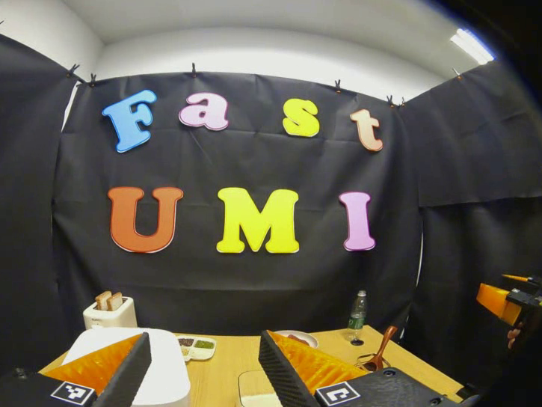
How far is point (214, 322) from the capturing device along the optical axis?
801 mm

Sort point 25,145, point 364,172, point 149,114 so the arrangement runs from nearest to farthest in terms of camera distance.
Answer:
point 25,145 < point 149,114 < point 364,172

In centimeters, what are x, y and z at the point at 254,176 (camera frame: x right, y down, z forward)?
(-6.4, -12.7, 97.1)

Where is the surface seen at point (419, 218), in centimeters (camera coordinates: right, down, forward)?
(72.1, 4.9, 97.9)

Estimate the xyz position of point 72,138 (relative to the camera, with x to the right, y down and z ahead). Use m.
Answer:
(-0.871, -0.388, 0.776)

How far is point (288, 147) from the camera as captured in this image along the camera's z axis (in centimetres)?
103.8

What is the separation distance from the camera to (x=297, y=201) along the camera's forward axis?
1.003 meters

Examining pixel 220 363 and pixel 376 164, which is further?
pixel 376 164

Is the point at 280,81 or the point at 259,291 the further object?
the point at 280,81

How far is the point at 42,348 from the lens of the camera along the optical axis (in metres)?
0.419

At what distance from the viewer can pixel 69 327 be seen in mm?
594

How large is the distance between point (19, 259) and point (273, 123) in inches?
48.72

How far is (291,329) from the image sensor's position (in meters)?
0.868

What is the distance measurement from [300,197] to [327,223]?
0.544ft

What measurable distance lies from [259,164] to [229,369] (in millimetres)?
850

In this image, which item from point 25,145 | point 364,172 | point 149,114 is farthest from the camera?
point 364,172

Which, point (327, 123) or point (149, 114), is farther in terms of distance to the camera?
point (327, 123)

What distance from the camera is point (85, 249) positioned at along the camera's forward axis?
28.06 inches

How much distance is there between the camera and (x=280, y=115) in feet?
3.511

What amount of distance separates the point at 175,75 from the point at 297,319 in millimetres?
1423

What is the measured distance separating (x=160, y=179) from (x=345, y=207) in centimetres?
78.7

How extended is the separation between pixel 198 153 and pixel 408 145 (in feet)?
3.477

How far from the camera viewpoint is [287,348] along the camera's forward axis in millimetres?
109
